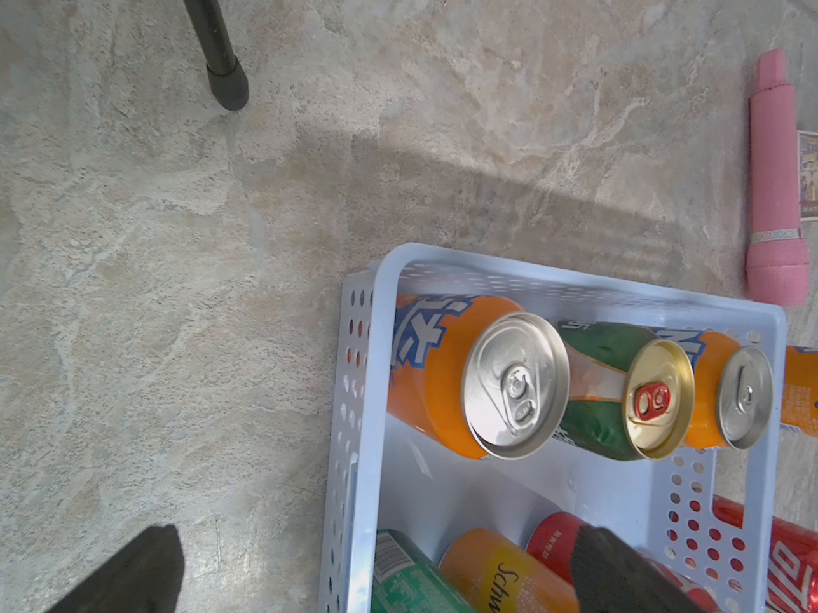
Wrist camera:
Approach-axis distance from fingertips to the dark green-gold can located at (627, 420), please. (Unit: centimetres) Close to 8.7 centimetres.
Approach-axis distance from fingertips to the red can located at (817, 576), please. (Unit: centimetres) Close to 12.9 centimetres.
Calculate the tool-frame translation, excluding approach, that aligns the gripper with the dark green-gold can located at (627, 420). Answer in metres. Move 0.113 metres right and 0.045 metres down.
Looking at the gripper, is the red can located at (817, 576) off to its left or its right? That's right.
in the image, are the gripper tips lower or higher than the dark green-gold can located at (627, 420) The gripper tips are lower in the image.
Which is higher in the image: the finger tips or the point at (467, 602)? The finger tips are higher in the image.
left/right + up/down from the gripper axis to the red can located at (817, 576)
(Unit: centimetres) The gripper should go 32.0 centimetres right and 21.8 centimetres down.
